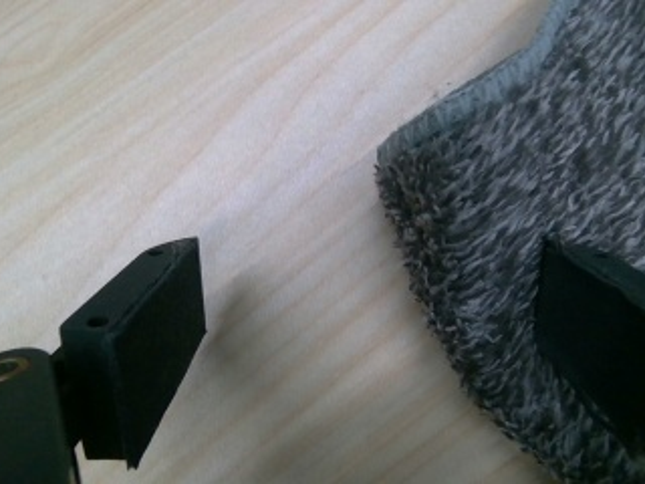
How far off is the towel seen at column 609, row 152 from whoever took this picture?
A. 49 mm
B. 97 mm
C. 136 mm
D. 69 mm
B

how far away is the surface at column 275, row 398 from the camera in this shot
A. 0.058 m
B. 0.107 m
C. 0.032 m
B

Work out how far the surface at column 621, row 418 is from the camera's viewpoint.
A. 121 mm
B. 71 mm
B

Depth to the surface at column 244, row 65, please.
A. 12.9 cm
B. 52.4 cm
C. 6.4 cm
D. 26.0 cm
A

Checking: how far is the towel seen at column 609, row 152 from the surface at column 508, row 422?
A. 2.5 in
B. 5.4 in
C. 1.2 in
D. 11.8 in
A

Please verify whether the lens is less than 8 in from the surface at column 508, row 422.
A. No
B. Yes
B

